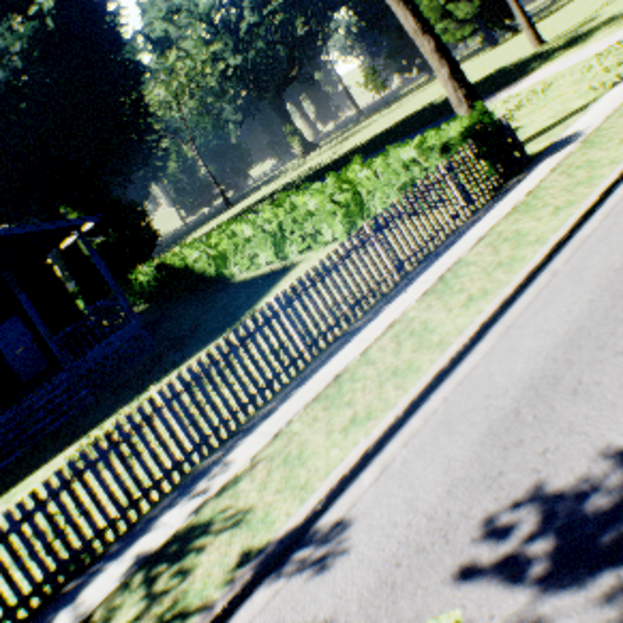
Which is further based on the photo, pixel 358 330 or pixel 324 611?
pixel 358 330

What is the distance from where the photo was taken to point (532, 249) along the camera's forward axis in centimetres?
1039

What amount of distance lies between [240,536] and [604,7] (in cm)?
4194

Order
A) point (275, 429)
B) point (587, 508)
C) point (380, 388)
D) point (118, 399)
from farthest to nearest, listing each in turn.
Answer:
point (118, 399), point (275, 429), point (380, 388), point (587, 508)

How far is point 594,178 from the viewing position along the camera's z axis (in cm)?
1168

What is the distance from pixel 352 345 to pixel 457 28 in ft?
219

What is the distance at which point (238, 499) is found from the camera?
8.59m

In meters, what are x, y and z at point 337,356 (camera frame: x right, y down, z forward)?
(0.37, 0.62, 11.14)

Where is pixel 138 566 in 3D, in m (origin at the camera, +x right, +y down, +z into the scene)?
(-2.08, 2.91, 8.58)

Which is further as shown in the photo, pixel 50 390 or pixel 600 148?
pixel 50 390

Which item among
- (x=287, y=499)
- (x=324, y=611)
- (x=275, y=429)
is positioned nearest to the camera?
(x=324, y=611)

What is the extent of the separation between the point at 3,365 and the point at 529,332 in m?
20.8

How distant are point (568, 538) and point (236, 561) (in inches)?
135

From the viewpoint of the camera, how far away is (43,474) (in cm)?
1559

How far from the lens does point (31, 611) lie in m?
9.18

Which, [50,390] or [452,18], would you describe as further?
[452,18]

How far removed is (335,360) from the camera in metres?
11.0

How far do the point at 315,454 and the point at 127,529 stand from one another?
3092 millimetres

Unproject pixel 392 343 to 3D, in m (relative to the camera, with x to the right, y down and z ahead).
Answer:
(1.15, 0.38, 10.23)

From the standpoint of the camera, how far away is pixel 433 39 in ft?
55.9

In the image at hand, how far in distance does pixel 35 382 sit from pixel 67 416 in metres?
4.68

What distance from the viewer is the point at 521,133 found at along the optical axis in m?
19.4

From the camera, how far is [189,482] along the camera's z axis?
9.98 meters
